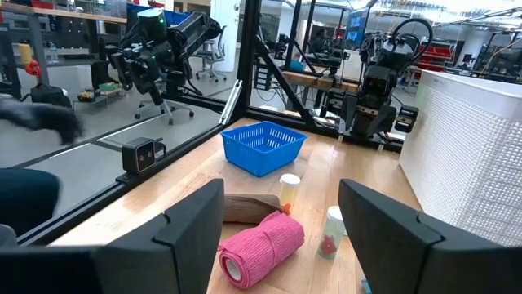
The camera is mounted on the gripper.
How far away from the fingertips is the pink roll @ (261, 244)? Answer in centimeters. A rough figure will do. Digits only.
17
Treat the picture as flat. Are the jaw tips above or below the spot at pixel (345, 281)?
above
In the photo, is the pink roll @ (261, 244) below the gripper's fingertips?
yes
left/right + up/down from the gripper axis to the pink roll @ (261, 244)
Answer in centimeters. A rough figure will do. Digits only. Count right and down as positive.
-1, 13
